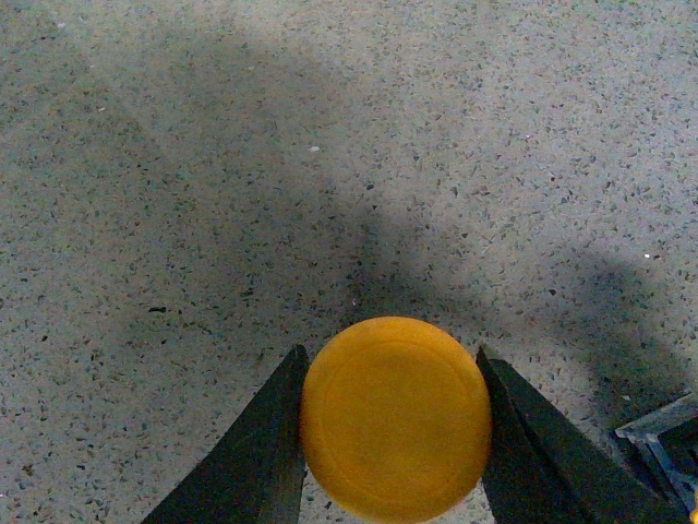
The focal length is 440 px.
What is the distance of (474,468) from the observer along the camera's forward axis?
80 mm

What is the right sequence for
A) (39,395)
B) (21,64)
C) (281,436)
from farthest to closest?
1. (21,64)
2. (39,395)
3. (281,436)

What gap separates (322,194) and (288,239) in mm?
23

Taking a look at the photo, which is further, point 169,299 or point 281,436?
point 169,299

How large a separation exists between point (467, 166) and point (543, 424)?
12.8cm

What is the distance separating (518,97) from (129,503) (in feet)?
0.717

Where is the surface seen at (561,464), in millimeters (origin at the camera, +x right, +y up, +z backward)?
(32, -29, -65)

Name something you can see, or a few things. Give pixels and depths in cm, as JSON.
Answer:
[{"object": "yellow button", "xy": [395, 417], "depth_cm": 8.2}]

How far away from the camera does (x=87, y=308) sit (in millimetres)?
162

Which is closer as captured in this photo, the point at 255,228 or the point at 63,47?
the point at 255,228

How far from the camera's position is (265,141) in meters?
0.186

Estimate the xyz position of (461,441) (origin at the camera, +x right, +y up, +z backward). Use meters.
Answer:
(0.021, -0.032, -0.081)

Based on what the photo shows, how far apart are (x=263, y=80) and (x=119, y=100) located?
6.8cm

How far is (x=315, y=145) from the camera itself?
0.184 m

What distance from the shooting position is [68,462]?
143 mm

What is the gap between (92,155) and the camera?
188 millimetres

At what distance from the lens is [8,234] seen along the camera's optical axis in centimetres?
17.5

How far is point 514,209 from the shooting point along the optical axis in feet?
0.571
